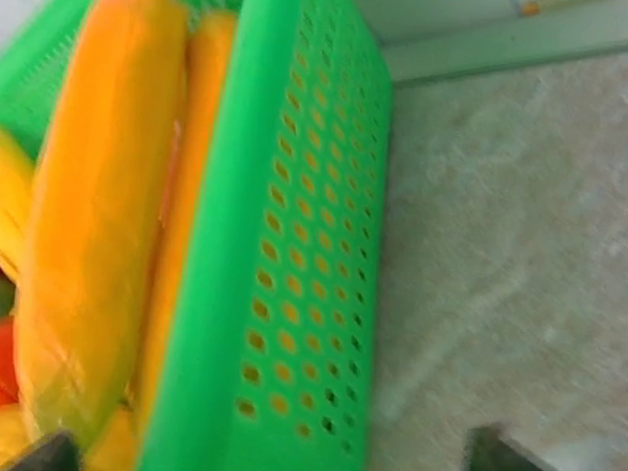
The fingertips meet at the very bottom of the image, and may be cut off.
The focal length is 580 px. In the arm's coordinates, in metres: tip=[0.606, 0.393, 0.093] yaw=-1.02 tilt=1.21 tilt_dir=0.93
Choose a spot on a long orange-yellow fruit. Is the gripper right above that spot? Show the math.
Long orange-yellow fruit: at (101, 193)
Where the gripper would land: (272, 461)
Gap right in the image: about -0.041 m
Gap up in the image: about 0.071 m
Image right, in the arm's axes = (cos(yaw), sin(yaw)) = (cos(-1.02), sin(-1.02)) = (0.523, -0.852)
Image up, in the arm's axes = (-sin(yaw), cos(yaw)) = (0.852, 0.523)
Move = gap right * image right + gap up * image up = -0.041 * (0.523, -0.852) + 0.071 * (0.852, 0.523) = (0.039, 0.072) m
Target = tip + move = (0.606, 0.393) + (0.039, 0.072) = (0.645, 0.465) m
Distance to move = sqrt(0.039^2 + 0.072^2) = 0.082 m
Lined up (within 0.02 m)? 0.082 >= 0.02, so no
